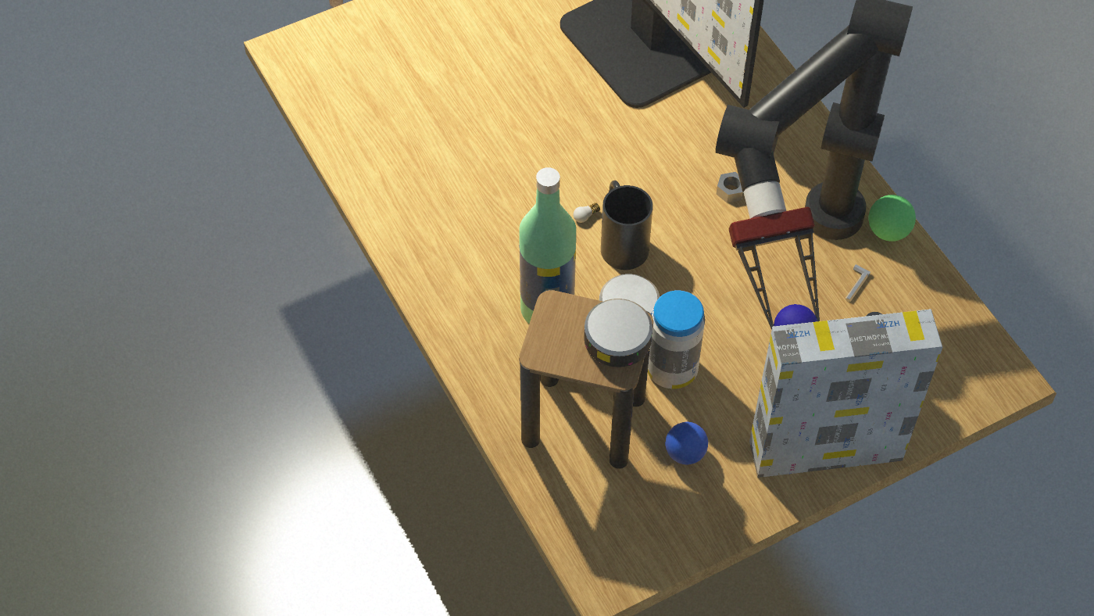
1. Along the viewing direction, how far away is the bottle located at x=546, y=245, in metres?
2.34
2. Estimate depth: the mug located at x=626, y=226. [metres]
2.47
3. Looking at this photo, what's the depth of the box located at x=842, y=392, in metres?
2.21
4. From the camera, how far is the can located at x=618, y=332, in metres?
2.21
